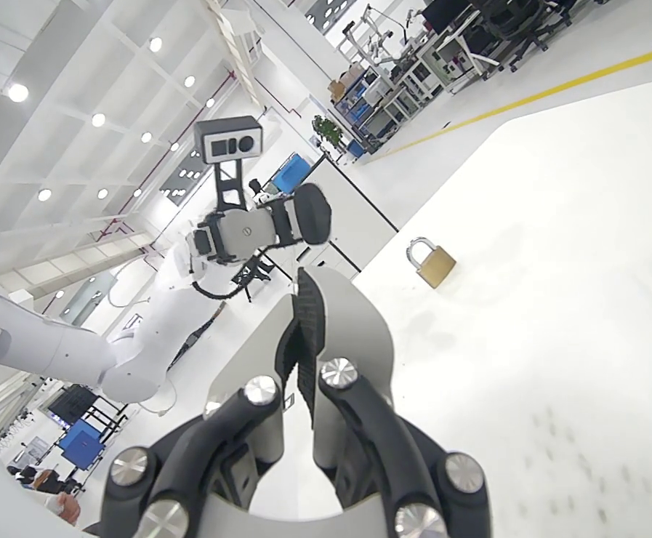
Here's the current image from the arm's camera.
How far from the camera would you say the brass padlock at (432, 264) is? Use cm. Looks like 45.6 centimetres.
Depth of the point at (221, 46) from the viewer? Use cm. Around 554.3 centimetres.
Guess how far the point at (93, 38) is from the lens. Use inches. Depth: 131.5 inches.
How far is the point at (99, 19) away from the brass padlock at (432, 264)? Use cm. roughly 429.0 centimetres
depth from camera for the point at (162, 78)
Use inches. I'd say 188.5 inches.
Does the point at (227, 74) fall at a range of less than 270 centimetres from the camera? no
